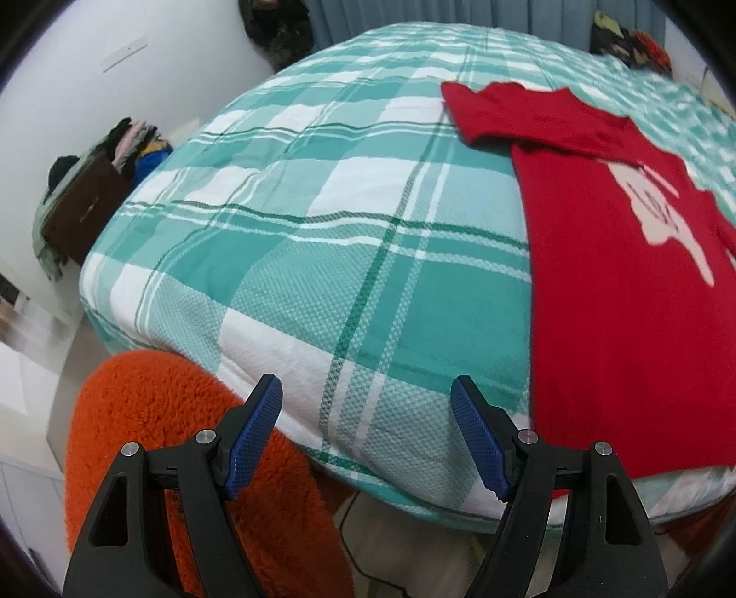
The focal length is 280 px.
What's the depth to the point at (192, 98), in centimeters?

About 120.1 cm.

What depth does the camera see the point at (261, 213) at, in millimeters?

That's 215 mm.

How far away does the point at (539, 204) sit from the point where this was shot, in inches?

That's 6.2 in.

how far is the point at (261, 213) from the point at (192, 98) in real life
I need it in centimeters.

Approximately 188.2 cm.

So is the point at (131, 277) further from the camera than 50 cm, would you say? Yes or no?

No.

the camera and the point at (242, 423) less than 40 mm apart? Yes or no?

No.

